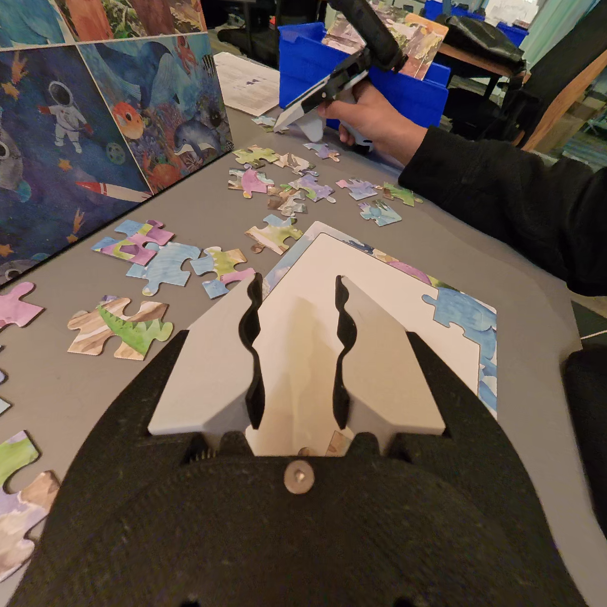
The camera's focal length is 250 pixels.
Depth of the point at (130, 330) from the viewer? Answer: Depth: 17.8cm.
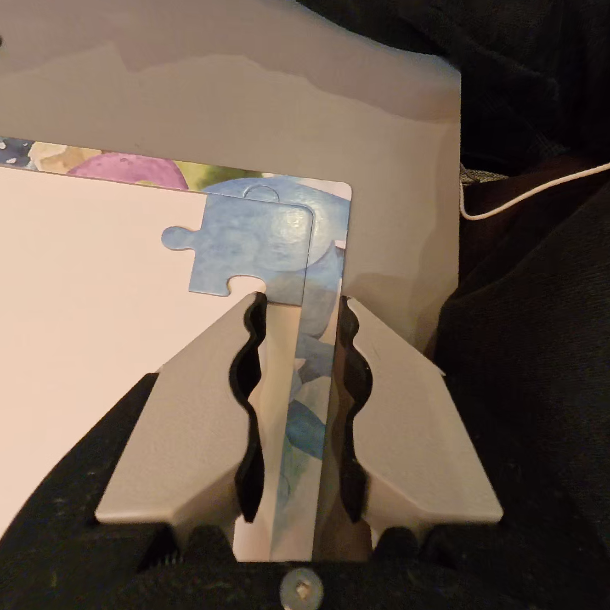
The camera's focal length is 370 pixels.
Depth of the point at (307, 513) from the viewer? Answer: Depth: 12.9cm.
